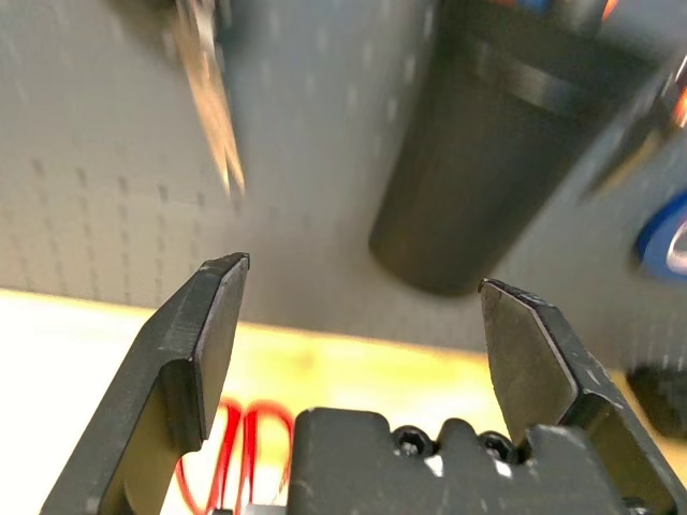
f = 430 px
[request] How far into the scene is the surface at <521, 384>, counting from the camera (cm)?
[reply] 10.2 cm.
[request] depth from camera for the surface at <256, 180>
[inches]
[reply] 10.5 in.
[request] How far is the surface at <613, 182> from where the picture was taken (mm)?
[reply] 293 mm.
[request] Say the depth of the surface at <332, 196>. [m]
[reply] 0.280 m.
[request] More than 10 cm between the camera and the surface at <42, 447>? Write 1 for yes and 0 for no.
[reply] 1
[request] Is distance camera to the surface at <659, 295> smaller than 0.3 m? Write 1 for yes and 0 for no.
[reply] 0
